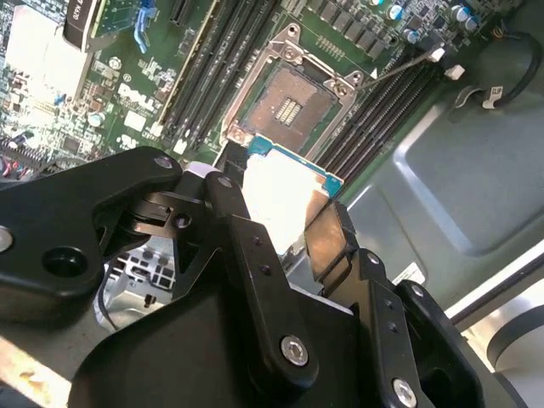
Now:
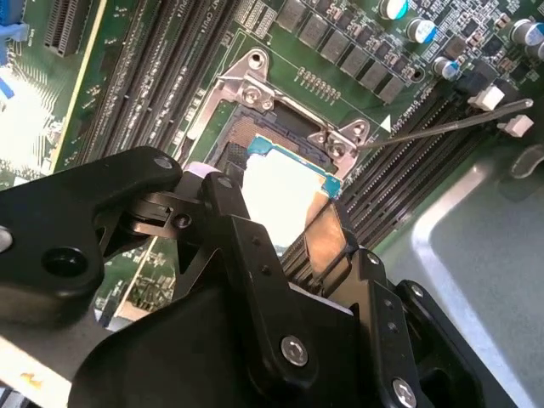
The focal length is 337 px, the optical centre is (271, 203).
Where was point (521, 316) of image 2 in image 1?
[453, 183]
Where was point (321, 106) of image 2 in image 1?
[332, 61]
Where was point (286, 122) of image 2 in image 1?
[309, 72]
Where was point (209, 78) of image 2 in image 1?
[262, 42]
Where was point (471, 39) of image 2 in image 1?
[425, 18]
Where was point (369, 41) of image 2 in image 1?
[362, 18]
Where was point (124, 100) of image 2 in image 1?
[210, 56]
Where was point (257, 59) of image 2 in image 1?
[293, 30]
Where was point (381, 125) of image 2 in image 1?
[370, 75]
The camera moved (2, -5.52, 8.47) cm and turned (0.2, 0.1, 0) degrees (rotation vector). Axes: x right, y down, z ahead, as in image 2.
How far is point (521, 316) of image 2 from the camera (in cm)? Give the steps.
Same point in image 1: (453, 183)
Lens distortion: small
Corrected for the turn = (453, 183) rotated by (-0.2, -0.1, 0) degrees = (452, 184)
Shift in y = 184 - 316 = -132 px
Pixels from centre = 184 - 203 = -19 px
Depth = (focal length · move down - pixels from centre · move ahead) / shift = (337 · (-5.52) - (-19) · 8.47) / (-132) = (-1860.24 - (-160.93)) / (-132) = -1699.31 / (-132) = 12.9 cm
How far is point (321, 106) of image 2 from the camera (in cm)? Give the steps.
Same point in image 1: (332, 61)
Lens distortion: small
Corrected for the turn = (332, 61) rotated by (-0.2, -0.1, 0) degrees = (331, 62)
Shift in y = 62 - 106 = -44 px
Pixels from centre = 62 - 203 = -141 px
Depth = (focal length · move down - pixels from centre · move ahead) / shift = (337 · (-5.52) - (-141) · 8.47) / (-44) = (-1860.24 - (-1194.27)) / (-44) = -665.97 / (-44) = 15.1 cm
